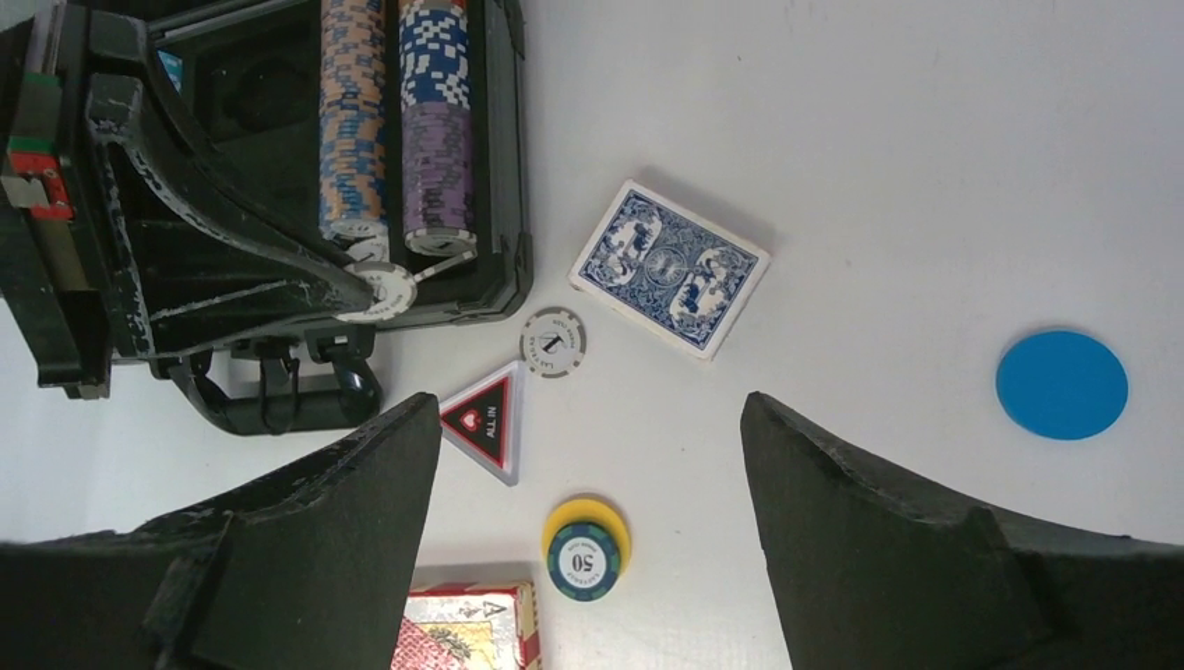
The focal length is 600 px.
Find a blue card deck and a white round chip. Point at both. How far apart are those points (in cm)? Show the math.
Blue card deck: pixel (668, 268), depth ≈ 31.7 cm
White round chip: pixel (553, 342), depth ≈ 34.9 cm
Gap in the image plane ≈ 7.4 cm
Depth gap = 34.9 − 31.7 = 3.2 cm
Straight-line distance = √(gap in the image plane² + depth gap²) = √(7.4² + 3.2²) = 8.1 cm
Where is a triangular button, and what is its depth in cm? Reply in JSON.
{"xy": [479, 412], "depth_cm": 35.0}
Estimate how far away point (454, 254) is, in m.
0.33
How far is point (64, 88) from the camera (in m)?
0.14
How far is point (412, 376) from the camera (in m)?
0.38
